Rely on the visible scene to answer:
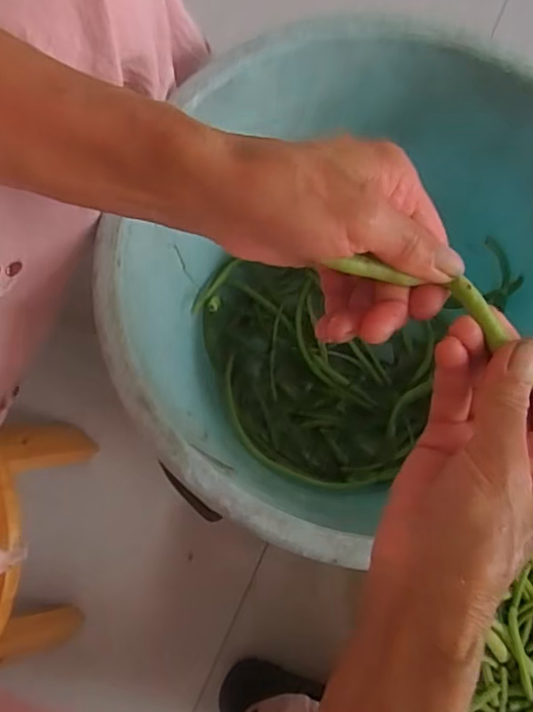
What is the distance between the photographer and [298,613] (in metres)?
0.599

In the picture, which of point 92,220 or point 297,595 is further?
point 297,595

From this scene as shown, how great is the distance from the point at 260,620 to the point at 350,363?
27.2 cm

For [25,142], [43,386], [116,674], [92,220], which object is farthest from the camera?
[43,386]

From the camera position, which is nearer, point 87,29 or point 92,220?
point 87,29

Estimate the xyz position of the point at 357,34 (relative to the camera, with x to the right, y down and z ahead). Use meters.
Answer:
(0.061, -0.213, 0.393)

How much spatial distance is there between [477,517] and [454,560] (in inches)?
0.68

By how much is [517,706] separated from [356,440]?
0.938 feet

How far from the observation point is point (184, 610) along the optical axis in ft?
2.029

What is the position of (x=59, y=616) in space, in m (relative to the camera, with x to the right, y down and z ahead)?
(-0.188, 0.239, 0.569)

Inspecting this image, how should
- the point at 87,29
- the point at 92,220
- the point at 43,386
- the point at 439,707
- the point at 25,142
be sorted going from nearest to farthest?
the point at 439,707
the point at 25,142
the point at 87,29
the point at 92,220
the point at 43,386

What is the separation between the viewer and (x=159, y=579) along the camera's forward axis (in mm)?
628

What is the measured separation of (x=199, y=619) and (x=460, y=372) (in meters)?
0.468

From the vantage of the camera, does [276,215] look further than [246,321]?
No

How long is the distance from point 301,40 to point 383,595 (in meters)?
0.345

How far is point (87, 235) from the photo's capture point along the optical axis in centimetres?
38.0

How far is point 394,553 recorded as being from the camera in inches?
9.18

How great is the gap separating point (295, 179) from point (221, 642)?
20.45 inches

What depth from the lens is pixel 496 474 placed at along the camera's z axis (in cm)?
21.3

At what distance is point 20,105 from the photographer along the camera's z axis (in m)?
0.230

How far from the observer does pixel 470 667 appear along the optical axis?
0.666 feet

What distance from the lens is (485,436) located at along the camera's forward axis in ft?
0.736

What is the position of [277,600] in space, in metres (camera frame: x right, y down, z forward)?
(0.012, 0.245, 0.608)
